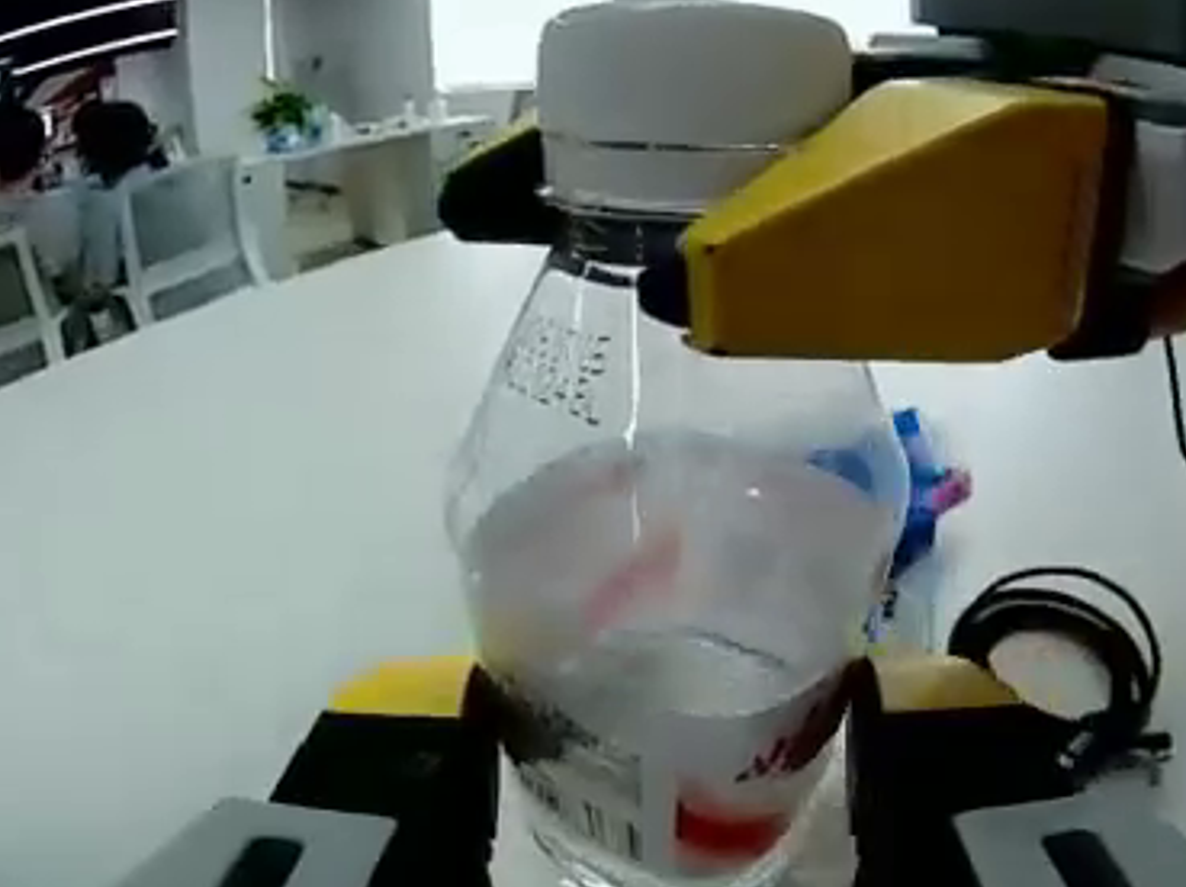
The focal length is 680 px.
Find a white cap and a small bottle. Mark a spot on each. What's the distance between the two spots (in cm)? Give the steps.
White cap: at (673, 98), depth: about 5.9 cm
Small bottle: at (673, 515), depth: about 7.1 cm
Difference in the image plane: about 4.0 cm
Depth difference = 7.1 - 5.9 = 1.2 cm
Straight-line distance = sqrt(difference in the image plane^2 + depth difference^2) = sqrt(4.0^2 + 1.2^2) = 4.2 cm
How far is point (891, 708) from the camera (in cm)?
8.3
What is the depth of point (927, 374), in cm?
55.7
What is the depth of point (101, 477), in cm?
41.5
